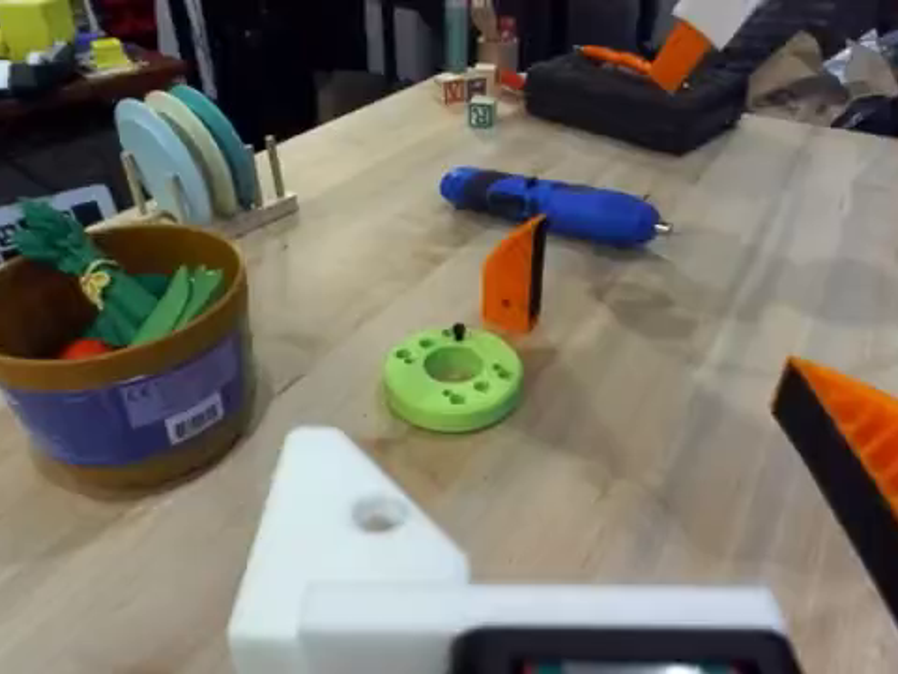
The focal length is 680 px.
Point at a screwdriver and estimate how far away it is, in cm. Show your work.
Pixel: (603, 216)
Edge pixels: (549, 228), (560, 182)
Span in the image = √((560 - 549)² + (228 - 182)²) = 47 px
Actual span ≈ 4.0 cm
Distance = focal length × actual span / span in the image = 680 × 4.0 / 47 = 57.9 cm
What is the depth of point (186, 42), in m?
2.868
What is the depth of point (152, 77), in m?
1.471
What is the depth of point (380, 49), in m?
2.925
